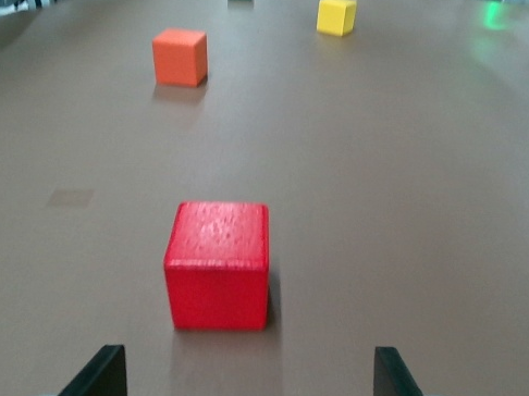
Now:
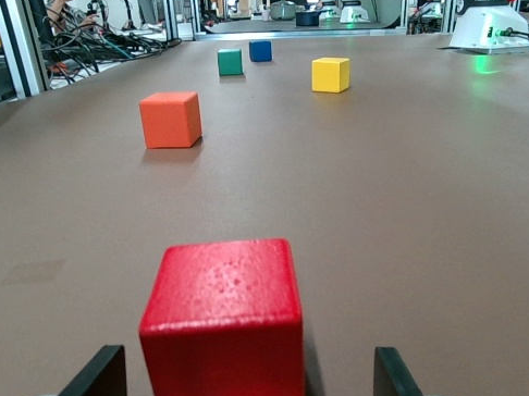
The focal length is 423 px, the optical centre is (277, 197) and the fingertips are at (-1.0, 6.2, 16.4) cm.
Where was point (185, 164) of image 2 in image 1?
[191, 105]
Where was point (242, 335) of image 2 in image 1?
[229, 272]
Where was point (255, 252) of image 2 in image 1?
[243, 214]
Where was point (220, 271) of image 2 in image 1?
[217, 226]
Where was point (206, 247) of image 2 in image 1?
[208, 204]
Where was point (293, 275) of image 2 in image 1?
[267, 235]
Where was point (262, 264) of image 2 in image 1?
[247, 224]
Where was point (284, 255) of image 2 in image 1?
[263, 218]
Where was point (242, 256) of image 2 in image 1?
[233, 215]
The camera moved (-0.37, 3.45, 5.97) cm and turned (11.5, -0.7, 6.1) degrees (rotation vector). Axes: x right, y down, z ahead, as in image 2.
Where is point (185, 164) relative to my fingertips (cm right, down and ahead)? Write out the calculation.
Match in image 1: (191, 105)
Lens distortion: small
With the camera's turn undone = (191, 105) rotated by (-11.5, 0.7, -6.1) degrees = (193, 200)
Disparity in y = 200 - 164 = 36 px
Pixels from centre = 200 - 197 = 3 px
Depth = (focal length * move down - pixels from centre * move ahead) / disparity = (423 * 3.45 - 3 * 5.97) / 36 = (1459.35 - 17.91) / 36 = 1441.44 / 36 = 40.0 cm
Right of the camera = (x - centre x) * depth / focal length = (185 - 277) * 40.0 / 423 = -8.7 cm
Down from the camera = (y - centre y) * depth / focal length = (164 - 197) * 40.0 / 423 = -3.1 cm
Offset = (right, down, depth) - fingertips = (-8.7, -3.1, 40.0) - (-1.0, 6.2, 16.4) = (-7.7, -9.3, 23.6) cm
Would the fingertips close on that exact spot? no
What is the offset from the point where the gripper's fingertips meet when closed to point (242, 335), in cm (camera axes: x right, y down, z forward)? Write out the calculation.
Match in image 1: (229, 272)
Lens distortion: small
With the camera's turn undone = (229, 272) rotated by (-11.5, 0.7, -6.1) degrees = (245, 369)
Disparity in y = 369 - 335 = 34 px
Pixels from centre = 369 - 197 = 172 px
Depth = (focal length * move down - pixels from centre * move ahead) / disparity = (423 * 3.45 - 172 * 5.97) / 34 = (1459.35 - 1026.84) / 34 = 432.51 / 34 = 12.7 cm
Right of the camera = (x - centre x) * depth / focal length = (242 - 277) * 12.7 / 423 = -1.1 cm
Down from the camera = (y - centre y) * depth / focal length = (335 - 197) * 12.7 / 423 = 4.1 cm
Offset = (right, down, depth) - fingertips = (-1.1, 4.1, 12.7) - (-1.0, 6.2, 16.4) = (-0.1, -2.1, -3.7) cm
Would the fingertips close on that exact spot? no
